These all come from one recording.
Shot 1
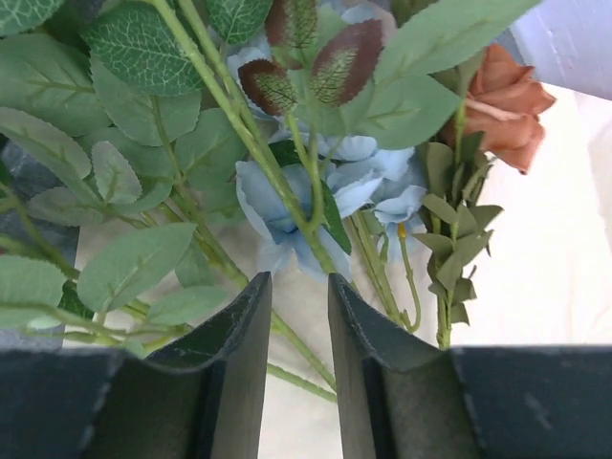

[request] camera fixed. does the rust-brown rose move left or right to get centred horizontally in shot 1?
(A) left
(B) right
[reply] (A)
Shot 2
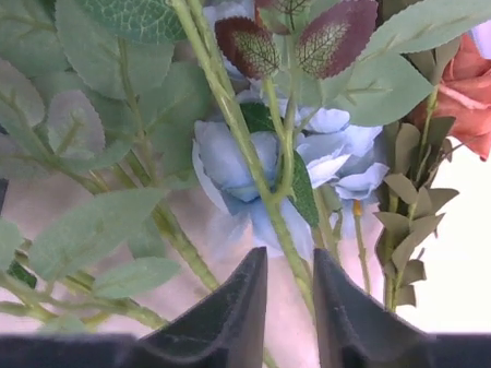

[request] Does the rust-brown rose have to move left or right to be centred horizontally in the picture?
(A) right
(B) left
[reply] (B)
